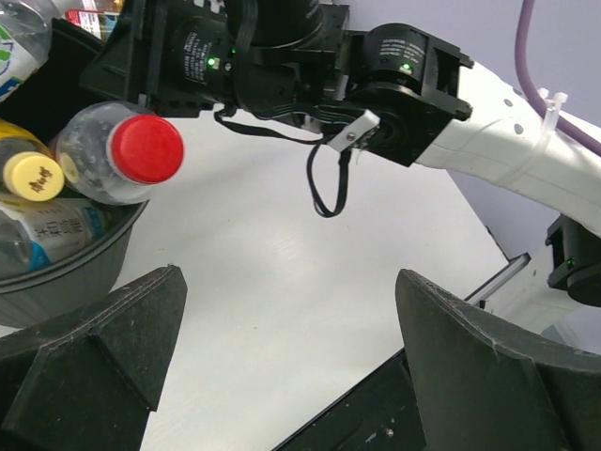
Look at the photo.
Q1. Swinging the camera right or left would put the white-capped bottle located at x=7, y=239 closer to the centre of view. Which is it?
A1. Left.

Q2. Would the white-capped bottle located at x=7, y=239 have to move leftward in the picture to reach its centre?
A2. No.

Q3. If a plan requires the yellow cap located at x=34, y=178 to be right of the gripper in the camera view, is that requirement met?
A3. No.

